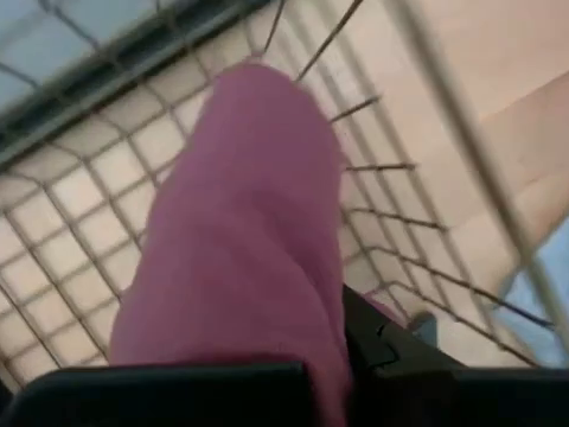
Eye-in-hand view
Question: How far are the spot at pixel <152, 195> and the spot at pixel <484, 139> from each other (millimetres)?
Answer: approximately 190mm

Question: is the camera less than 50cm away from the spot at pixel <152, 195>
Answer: yes

